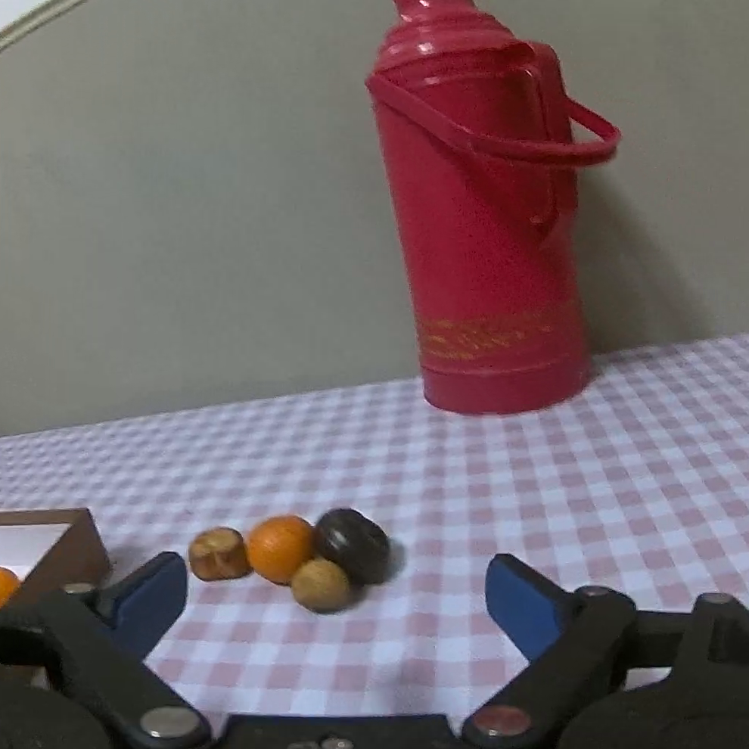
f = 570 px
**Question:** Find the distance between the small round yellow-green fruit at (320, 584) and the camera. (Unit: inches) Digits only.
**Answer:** 10.1

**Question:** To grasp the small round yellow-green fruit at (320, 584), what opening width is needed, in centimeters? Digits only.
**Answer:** 2.9

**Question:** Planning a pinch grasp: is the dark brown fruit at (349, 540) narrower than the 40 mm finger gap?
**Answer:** Yes.

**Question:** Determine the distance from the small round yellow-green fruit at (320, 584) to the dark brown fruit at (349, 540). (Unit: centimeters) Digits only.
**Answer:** 2.7

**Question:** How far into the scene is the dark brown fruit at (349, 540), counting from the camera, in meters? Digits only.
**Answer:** 0.270

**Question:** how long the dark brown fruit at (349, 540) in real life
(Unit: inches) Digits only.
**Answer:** 1.7

